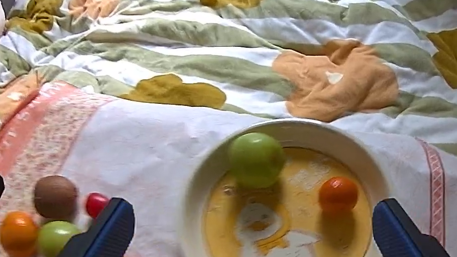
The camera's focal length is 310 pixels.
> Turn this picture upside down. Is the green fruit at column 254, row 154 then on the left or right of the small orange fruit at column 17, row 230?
Left.
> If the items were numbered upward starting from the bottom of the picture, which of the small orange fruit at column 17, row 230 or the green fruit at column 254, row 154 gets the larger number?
The green fruit.
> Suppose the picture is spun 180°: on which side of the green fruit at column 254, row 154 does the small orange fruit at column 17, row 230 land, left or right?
Right.
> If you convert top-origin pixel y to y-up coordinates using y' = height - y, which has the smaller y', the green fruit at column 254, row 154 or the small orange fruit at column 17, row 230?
The small orange fruit.
